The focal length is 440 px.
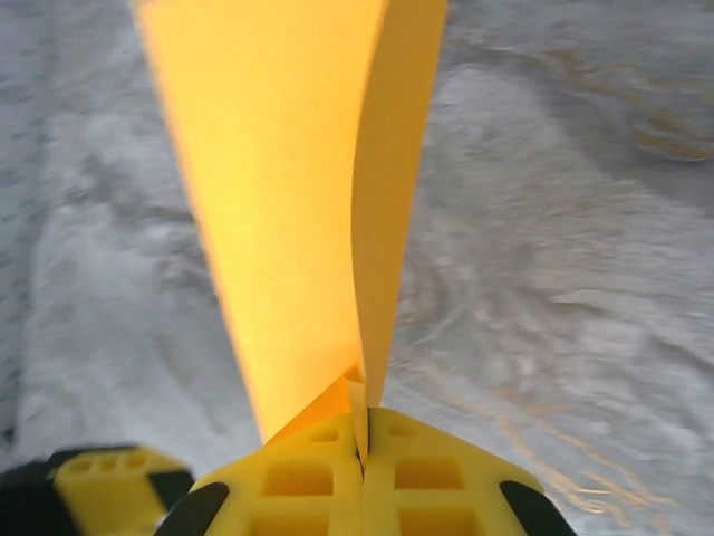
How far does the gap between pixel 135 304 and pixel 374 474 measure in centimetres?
40.6

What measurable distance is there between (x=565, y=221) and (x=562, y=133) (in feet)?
0.132

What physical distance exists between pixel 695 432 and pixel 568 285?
0.070 metres

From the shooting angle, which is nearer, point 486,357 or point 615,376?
point 615,376

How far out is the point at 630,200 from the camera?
7.02 inches

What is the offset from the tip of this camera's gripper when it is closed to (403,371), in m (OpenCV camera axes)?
(0.023, 0.020, 0.144)

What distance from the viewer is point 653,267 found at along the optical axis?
172 millimetres

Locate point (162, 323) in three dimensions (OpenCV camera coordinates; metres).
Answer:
(-0.172, 0.048, 0.381)

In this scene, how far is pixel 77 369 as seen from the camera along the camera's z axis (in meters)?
0.478

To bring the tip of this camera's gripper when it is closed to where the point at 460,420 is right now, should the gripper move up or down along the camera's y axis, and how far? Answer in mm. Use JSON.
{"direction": "down", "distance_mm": 40}

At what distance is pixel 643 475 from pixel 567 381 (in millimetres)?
43

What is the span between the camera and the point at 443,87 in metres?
0.232

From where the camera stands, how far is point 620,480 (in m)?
0.175

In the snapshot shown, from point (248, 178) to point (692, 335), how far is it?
0.171 metres

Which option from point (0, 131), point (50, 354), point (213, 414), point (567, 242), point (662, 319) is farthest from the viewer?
point (0, 131)

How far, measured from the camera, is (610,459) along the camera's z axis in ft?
0.582

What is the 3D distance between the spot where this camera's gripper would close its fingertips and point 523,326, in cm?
13.2

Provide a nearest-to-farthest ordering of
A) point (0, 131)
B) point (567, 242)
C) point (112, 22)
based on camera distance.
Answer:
point (567, 242), point (112, 22), point (0, 131)

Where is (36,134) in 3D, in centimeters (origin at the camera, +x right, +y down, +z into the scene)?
(-45.7, -19.0, 61.1)

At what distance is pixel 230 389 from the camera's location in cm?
32.2

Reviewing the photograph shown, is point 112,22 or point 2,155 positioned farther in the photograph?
point 2,155

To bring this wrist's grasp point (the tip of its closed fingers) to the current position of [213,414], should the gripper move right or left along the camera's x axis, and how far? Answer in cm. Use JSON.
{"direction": "left", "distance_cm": 11.2}

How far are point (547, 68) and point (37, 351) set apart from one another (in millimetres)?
642

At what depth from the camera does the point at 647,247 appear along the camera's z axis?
174 mm

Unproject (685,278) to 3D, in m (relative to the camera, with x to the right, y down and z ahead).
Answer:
(0.126, 0.004, 0.166)

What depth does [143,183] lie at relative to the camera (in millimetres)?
413

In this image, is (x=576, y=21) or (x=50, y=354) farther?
(x=50, y=354)
